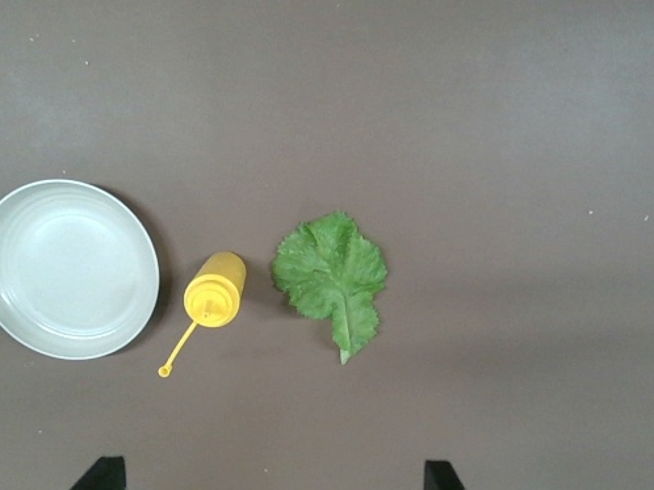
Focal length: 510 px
Input: Suppose I rotate this shot 90° clockwise to make it portrait. Will the yellow squeeze bottle @ (214,290) sit lower or higher in the frame than the leaf?
Output: Higher.
Input: In the camera's image, would moving the leaf straight to the right head it toward the yellow squeeze bottle @ (214,290)?
Output: No.
